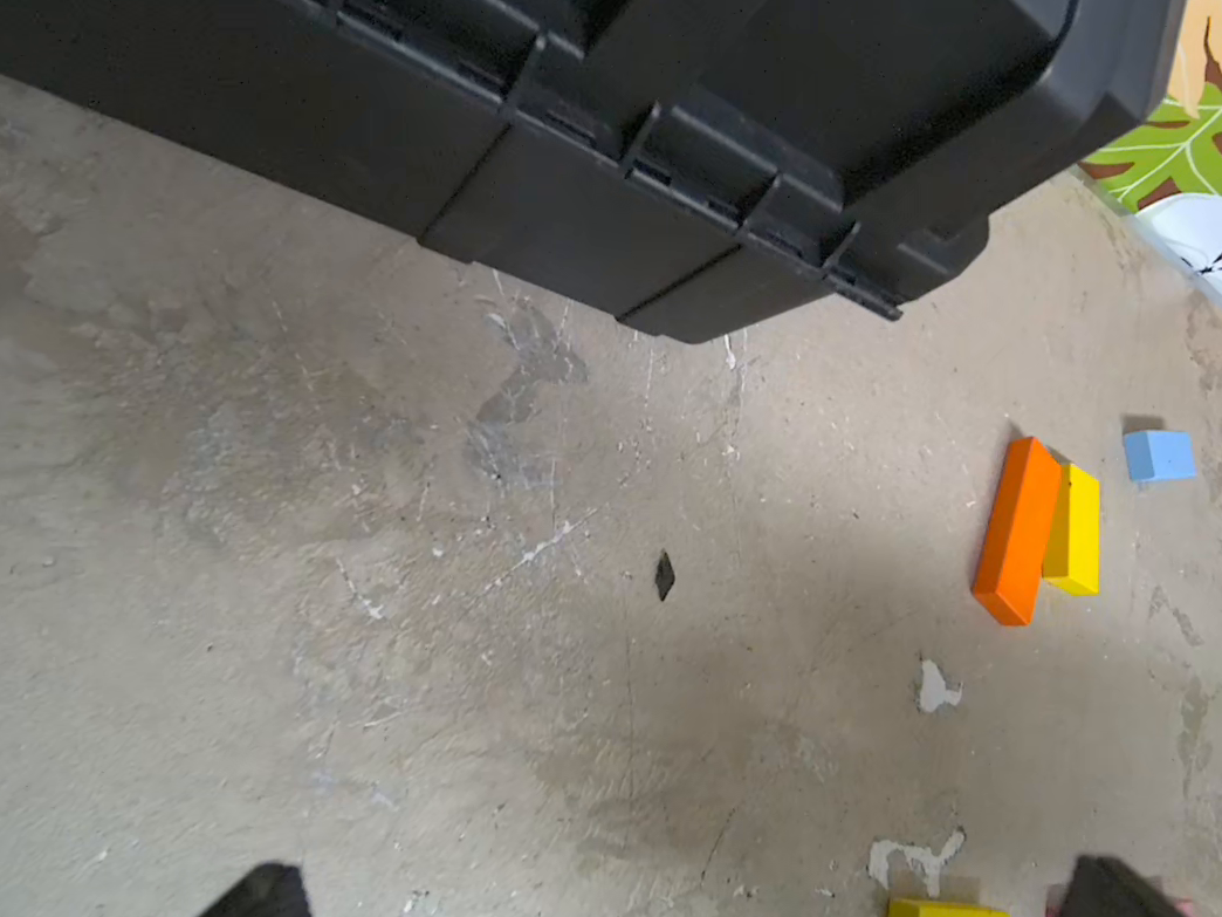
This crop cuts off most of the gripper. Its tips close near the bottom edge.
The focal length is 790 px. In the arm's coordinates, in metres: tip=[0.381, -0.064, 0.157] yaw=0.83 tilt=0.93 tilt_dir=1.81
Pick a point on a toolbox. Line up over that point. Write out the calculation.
Toolbox: pixel (434, 14)
Spot straight below the gripper: (368, 791)
Error right in the picture ≈ -0.031 m, ignoring height (the point only appears right of the landing spot because of the viewpoint)
Error up in the picture ≈ 0.132 m
Picture right, in the arm's axes = (cos(yaw), sin(yaw)) = (cos(0.83), sin(0.83)) = (0.675, 0.738)
Picture up, in the arm's axes = (-sin(yaw), cos(yaw)) = (-0.738, 0.675)
Move = error right × picture right + error up × picture up = -0.031 × (0.675, 0.738) + 0.132 × (-0.738, 0.675) = (-0.118, 0.066) m
New position = tip + move = (0.381, -0.064) + (-0.118, 0.066) = (0.263, 0.002) m
Distance to move = √((-0.118)² + 0.066²) = 0.135 m
Lined up to begin with (within 0.02 m)? 0.135 ≥ 0.02, so no
